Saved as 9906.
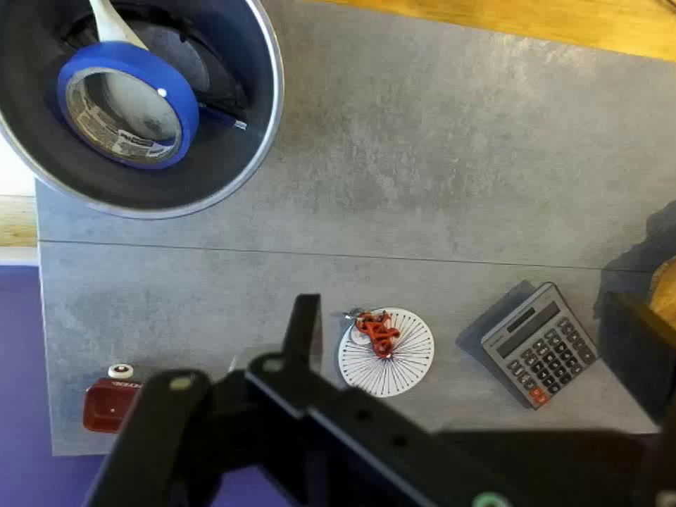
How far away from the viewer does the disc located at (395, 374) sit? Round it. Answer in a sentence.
From the lens, the disc located at (395, 374) is about 55 centimeters away.
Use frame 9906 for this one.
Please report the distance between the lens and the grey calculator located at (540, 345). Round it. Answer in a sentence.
Looking through the camera, the grey calculator located at (540, 345) is about 56 centimeters away.
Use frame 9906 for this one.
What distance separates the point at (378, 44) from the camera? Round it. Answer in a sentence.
Relative to the camera, the point at (378, 44) sits at a depth of 45 centimeters.
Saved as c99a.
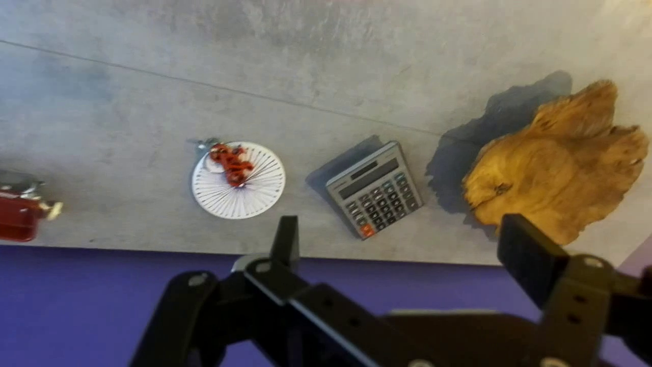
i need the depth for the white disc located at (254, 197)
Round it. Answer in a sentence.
The z-distance from the camera to the white disc located at (254, 197) is 45 centimeters.
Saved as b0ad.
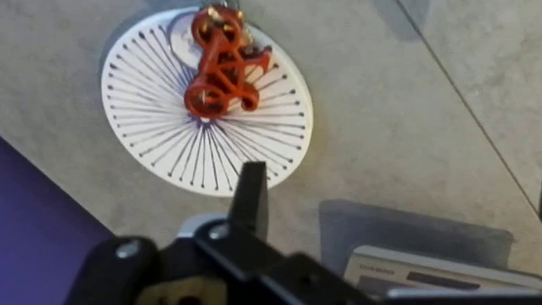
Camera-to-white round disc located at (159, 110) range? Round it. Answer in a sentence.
The white round disc located at (159, 110) lies at roughly 25 centimeters from the camera.
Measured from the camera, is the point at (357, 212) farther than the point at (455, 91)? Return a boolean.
True
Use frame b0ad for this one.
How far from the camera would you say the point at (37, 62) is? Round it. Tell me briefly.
The depth of the point at (37, 62) is 26 centimeters.
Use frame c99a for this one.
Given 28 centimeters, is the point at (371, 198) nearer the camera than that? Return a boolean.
False
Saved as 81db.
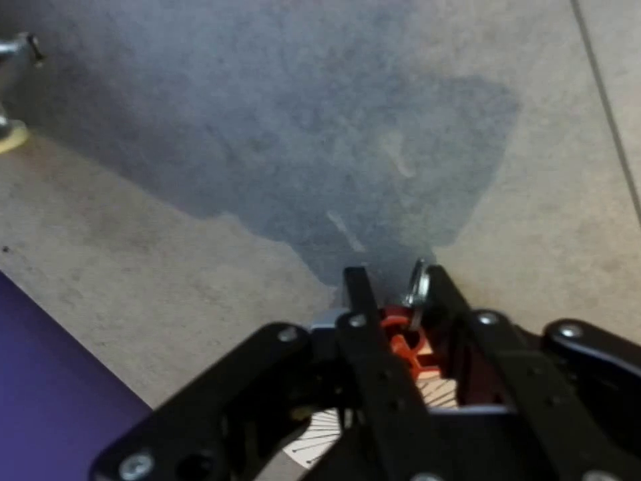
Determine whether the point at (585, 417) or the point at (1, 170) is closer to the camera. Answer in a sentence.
Checking the point at (585, 417) against the point at (1, 170), the one with less depth is the point at (585, 417).
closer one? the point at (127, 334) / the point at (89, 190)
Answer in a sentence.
Comparing the point at (127, 334) and the point at (89, 190), the smaller distance from the camera belongs to the point at (89, 190).
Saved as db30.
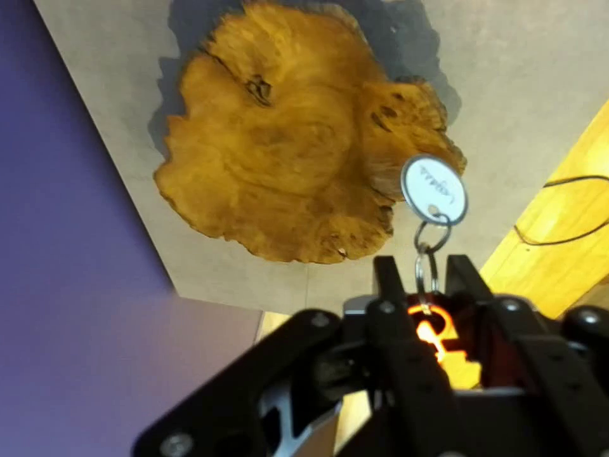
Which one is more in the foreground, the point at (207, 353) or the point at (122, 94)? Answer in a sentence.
In the comparison between the point at (207, 353) and the point at (122, 94), the closer to the camera is the point at (122, 94).
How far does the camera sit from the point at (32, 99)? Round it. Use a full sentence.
The distance from the camera to the point at (32, 99) comes out to 41 centimeters.
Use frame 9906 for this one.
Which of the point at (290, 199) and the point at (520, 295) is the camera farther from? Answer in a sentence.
Ranking the point at (290, 199) and the point at (520, 295) by depth, the farther comes out as the point at (520, 295).
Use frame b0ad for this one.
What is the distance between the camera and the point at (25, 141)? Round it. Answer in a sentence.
The distance from the camera to the point at (25, 141) is 29 centimeters.
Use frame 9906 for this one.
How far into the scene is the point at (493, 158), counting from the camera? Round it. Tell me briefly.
The depth at the point at (493, 158) is 50 centimeters.
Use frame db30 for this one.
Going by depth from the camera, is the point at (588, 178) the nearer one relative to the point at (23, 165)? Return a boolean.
False
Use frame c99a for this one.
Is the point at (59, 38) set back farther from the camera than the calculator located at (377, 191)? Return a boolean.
False
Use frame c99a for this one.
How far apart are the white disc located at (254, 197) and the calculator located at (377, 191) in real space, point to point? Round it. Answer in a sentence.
The calculator located at (377, 191) lies at a distance from the white disc located at (254, 197) of about 16 centimeters.
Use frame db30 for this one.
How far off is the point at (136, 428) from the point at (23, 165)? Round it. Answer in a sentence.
In the real scene, the point at (23, 165) and the point at (136, 428) are separated by 47 centimeters, point to point.
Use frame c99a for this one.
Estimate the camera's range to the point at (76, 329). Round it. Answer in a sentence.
From the lens, the point at (76, 329) is about 40 centimeters away.
